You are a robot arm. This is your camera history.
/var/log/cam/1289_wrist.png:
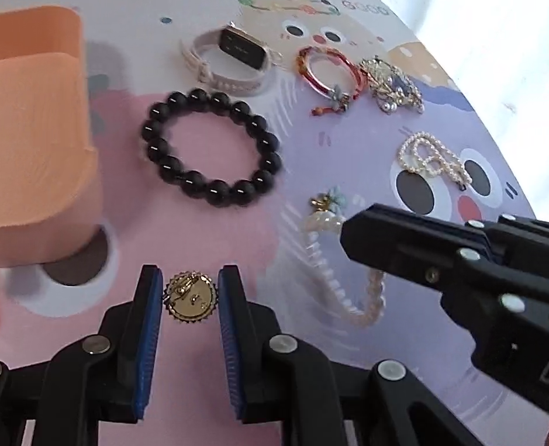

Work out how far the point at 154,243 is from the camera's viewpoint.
18.9 cm.
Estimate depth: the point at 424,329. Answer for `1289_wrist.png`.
22.5 cm.
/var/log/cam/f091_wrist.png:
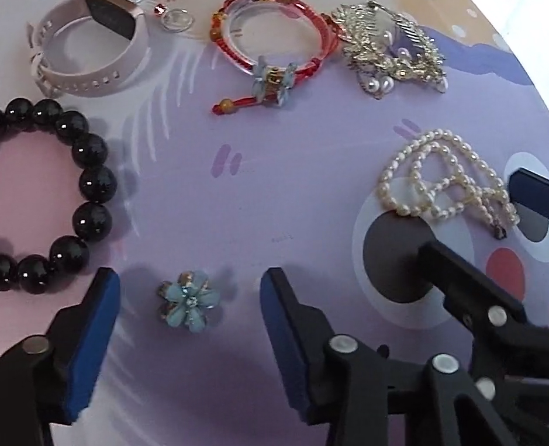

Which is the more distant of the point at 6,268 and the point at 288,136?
The point at 288,136.
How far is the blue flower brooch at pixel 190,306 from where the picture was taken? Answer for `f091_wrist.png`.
12.5 cm.
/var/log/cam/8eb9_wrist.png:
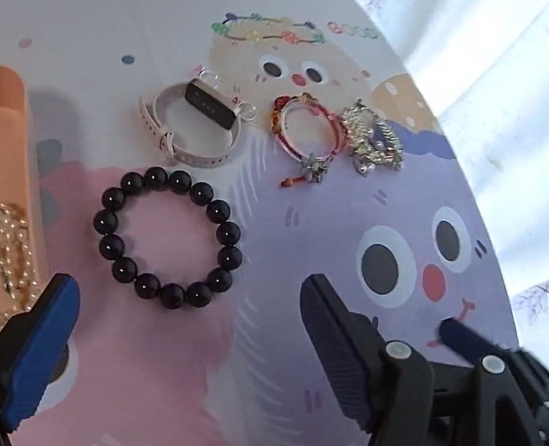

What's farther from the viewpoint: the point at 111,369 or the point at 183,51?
The point at 183,51.
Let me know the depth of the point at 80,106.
21.7 cm.
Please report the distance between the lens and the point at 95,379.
17.1 cm.
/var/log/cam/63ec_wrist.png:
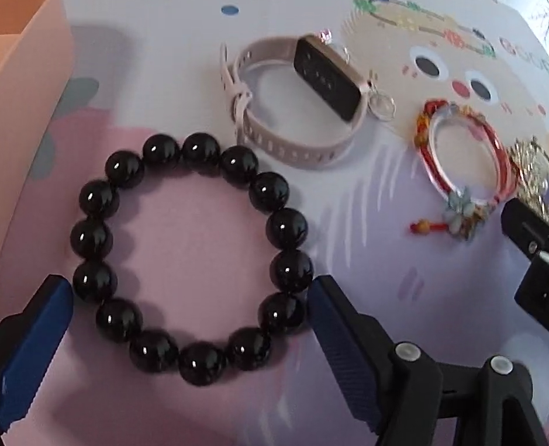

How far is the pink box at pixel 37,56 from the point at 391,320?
17.8 cm.
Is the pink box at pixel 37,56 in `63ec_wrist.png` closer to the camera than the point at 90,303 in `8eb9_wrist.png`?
Yes.
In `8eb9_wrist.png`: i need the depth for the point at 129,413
17.3 cm.
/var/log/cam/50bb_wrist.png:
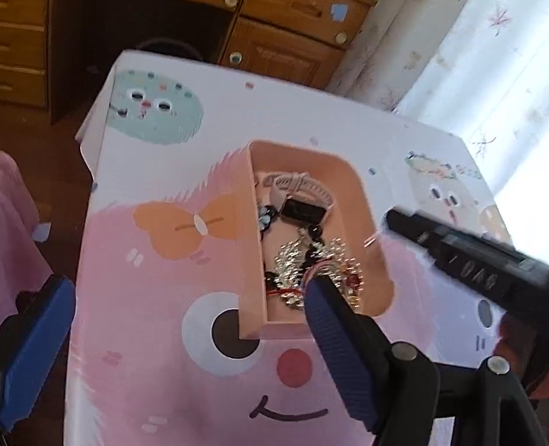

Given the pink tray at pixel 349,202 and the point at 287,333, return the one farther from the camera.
The pink tray at pixel 349,202.
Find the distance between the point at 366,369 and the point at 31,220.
65.0 cm.
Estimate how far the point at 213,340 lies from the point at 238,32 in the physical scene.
83.4 cm.
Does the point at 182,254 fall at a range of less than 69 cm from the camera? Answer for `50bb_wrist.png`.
Yes.
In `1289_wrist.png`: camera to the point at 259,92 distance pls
26.7 cm.
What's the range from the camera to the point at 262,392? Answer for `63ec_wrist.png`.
11.6 cm.
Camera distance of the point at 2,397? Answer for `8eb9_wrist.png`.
5.5 cm.
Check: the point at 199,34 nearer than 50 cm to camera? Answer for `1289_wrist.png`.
Yes.
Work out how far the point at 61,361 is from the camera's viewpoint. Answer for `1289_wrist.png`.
6.3 cm.
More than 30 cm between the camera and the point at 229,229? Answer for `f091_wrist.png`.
No.
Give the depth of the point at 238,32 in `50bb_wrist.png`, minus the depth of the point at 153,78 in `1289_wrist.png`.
61.2 cm.
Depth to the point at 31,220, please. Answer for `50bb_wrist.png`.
54.2 cm.
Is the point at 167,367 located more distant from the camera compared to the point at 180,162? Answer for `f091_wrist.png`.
No.
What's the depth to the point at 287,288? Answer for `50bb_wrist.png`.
29.8 cm.
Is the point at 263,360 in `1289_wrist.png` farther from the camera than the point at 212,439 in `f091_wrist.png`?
No.
